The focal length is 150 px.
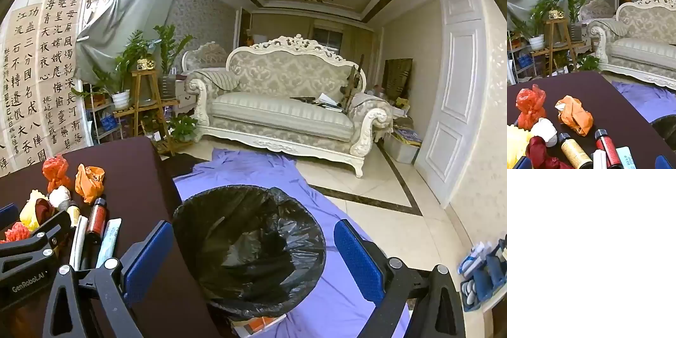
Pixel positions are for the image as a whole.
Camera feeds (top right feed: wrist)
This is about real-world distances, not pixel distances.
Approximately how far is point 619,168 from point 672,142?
31.2cm

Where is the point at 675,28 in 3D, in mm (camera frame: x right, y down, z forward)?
(1128, -823, 1784)

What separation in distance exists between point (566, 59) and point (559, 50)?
0.401 ft

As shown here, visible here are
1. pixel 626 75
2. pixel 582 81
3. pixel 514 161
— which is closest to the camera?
pixel 514 161

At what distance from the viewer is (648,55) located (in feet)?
4.99

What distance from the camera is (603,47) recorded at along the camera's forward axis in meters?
1.78

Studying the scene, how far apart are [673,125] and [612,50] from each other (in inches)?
56.86

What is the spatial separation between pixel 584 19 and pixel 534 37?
200.8cm

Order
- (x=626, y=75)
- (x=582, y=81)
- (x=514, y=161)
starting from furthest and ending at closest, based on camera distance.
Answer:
(x=626, y=75) > (x=582, y=81) > (x=514, y=161)

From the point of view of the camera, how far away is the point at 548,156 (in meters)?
0.16

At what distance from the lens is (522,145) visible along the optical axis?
0.549 feet

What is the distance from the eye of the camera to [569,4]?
136.1cm

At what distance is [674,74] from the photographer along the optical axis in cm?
146.2

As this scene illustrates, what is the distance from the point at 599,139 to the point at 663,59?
1.49 metres

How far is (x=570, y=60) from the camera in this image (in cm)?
159.3

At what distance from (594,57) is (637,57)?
0.48m

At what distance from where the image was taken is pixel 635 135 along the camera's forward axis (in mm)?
233

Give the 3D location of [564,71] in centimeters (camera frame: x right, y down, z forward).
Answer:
(-28.7, -14.3, 163.8)

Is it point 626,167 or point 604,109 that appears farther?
point 604,109

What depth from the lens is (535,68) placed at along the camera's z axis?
175.6 cm

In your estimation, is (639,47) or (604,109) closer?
(604,109)

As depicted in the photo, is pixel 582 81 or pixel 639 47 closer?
pixel 582 81

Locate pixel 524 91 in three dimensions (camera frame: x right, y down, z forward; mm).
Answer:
(-104, 7, 224)
